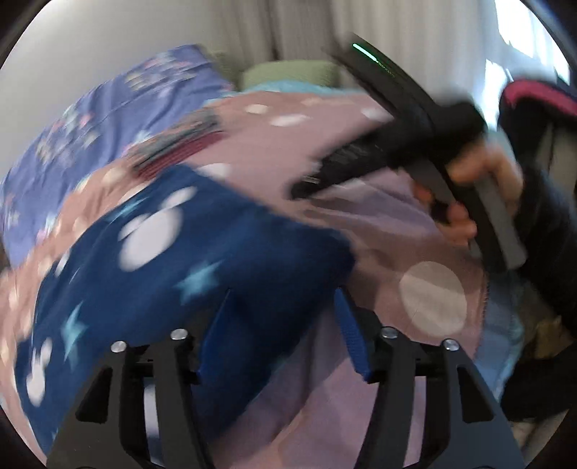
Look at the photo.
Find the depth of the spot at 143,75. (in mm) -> 758 millimetres.
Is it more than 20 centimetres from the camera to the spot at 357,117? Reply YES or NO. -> YES
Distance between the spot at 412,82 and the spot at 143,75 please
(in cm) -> Approximately 130.0 centimetres.
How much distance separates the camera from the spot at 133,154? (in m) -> About 0.354 metres from the camera.
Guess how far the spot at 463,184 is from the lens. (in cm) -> I'd say 10.0 centimetres.
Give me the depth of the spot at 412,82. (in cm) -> That's 8.6 centimetres.
